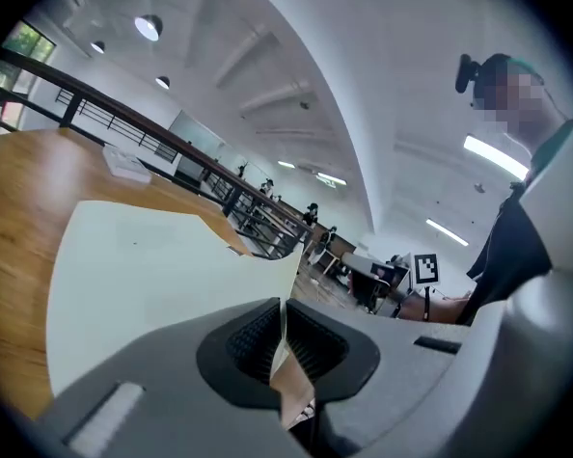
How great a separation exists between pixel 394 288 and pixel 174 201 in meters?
0.759

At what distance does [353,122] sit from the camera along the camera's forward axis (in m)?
1.421

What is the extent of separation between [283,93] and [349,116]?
9.683ft

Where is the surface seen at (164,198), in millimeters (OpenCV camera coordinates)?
(-484, -123, 470)

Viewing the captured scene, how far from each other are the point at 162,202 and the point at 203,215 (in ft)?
0.630

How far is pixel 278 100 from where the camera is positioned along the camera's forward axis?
11.346ft

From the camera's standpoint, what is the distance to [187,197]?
0.660 meters

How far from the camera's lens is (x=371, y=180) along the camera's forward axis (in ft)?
8.107

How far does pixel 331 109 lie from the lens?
1.248 metres

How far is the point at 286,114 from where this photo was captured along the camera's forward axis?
3.894m

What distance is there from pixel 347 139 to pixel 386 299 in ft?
6.274

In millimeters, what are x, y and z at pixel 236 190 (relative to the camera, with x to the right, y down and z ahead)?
(-387, -302, 1083)

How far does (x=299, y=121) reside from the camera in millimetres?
3899

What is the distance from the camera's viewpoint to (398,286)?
8.09 inches

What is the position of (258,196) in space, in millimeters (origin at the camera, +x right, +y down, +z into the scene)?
(-242, -281, 1211)

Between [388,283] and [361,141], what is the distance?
211.5 cm

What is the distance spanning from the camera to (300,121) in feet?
12.823
